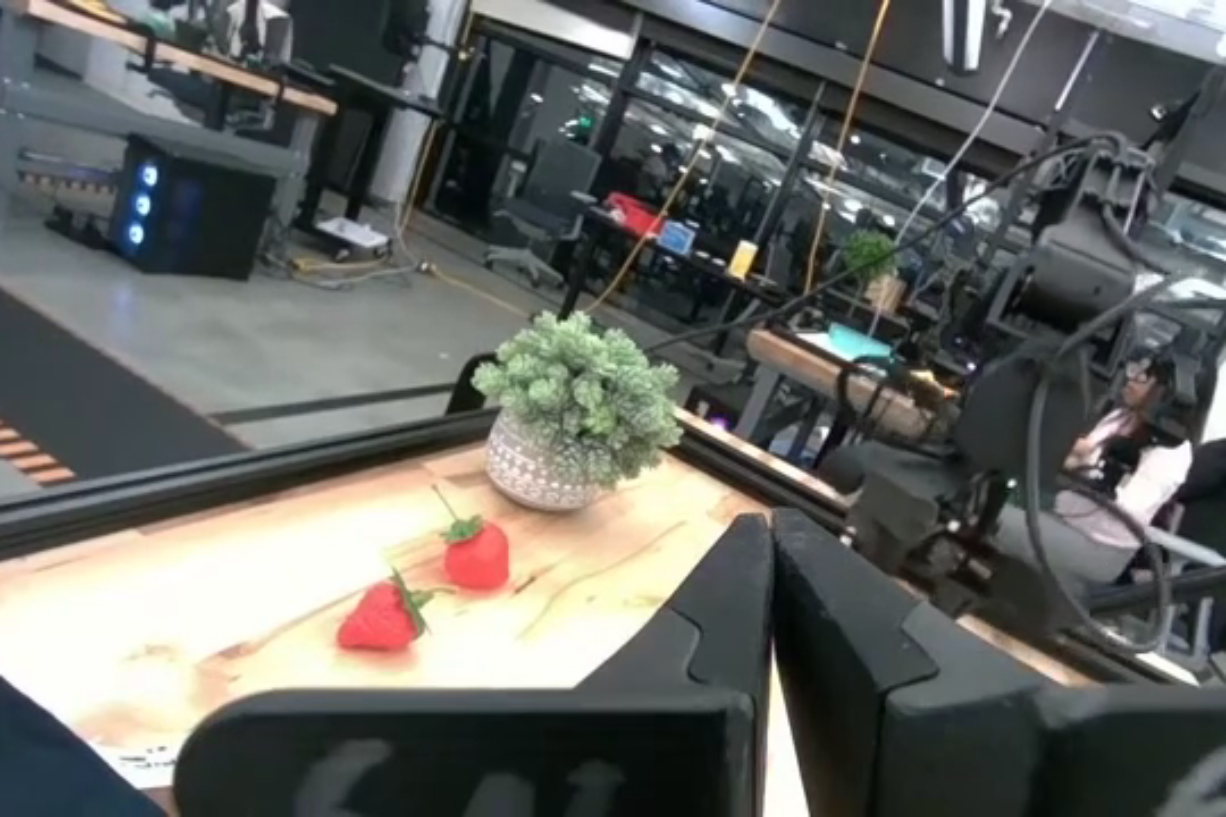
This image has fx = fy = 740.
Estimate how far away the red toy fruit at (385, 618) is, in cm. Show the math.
True size ~ 3.1 cm
Edge pixels: (360, 599), (412, 639)
Size in the image = sqrt((412 - 360)**2 + (639 - 599)**2) = 66 px
Depth = focal length * true size / size in the image = 740 * 3.1 / 66 = 34.8 cm
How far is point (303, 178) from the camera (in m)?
3.253
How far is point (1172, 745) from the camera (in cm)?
3.5
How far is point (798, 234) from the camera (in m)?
4.552
